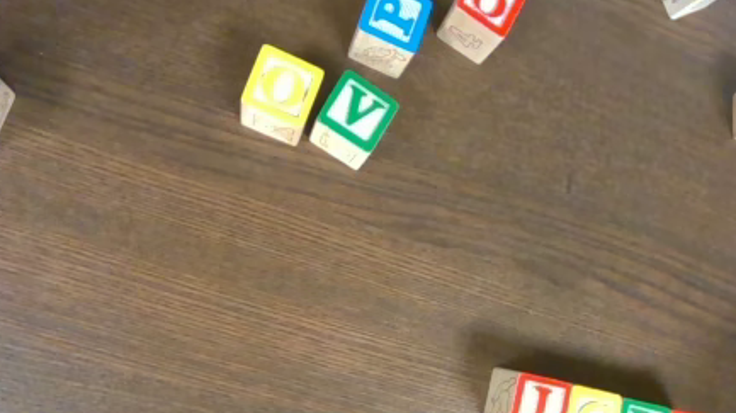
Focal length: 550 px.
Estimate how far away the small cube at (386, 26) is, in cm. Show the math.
Physical size ~ 3.1 cm
Opposite edges: (362, 17), (422, 41)
Size in the image = sqrt((422 - 362)**2 + (41 - 17)**2) = 65 px
Depth = focal length * physical size / size in the image = 550 * 3.1 / 65 = 26.2 cm
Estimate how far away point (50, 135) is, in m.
0.252
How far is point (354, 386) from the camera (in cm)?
28.0
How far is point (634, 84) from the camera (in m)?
0.333
